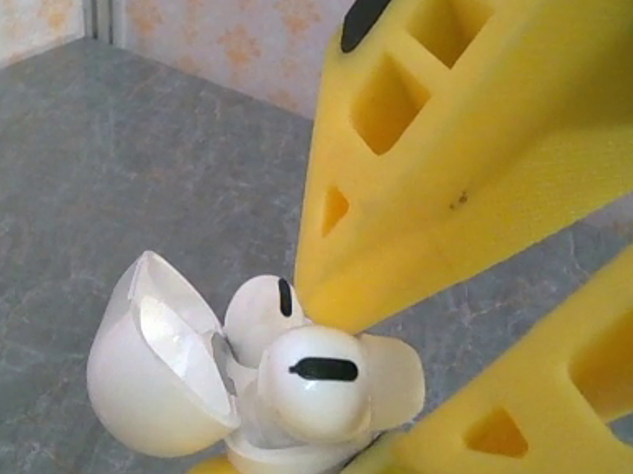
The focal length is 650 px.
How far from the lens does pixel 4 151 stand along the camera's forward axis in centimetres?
58.5

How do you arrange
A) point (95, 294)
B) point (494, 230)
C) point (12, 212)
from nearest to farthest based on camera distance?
point (494, 230) < point (95, 294) < point (12, 212)

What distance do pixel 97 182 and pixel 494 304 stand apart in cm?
36.0

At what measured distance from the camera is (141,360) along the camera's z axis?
79mm

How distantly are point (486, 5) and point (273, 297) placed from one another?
4.5 cm

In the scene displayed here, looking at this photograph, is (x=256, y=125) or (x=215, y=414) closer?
(x=215, y=414)

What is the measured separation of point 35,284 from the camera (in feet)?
1.510

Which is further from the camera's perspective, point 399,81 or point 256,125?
point 256,125

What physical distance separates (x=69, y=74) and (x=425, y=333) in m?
0.503

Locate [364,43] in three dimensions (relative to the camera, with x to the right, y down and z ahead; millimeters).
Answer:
(6, -25, 85)

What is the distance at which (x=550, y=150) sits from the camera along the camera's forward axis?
0.087 m

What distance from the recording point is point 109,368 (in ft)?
0.265

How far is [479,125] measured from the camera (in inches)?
3.02

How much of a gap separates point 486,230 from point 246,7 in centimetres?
72.7

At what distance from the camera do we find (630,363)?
0.215ft

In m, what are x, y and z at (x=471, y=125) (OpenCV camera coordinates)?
(0.018, -0.013, 0.076)

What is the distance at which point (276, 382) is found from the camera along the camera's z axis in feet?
0.254

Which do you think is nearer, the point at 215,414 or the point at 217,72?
the point at 215,414

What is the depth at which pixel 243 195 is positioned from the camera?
0.595m

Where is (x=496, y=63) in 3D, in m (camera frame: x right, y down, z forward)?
(0.020, -0.019, 0.072)

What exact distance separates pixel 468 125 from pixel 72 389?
0.379 meters

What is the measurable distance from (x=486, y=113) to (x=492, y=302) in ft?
1.586

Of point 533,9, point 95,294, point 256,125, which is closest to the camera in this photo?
point 533,9
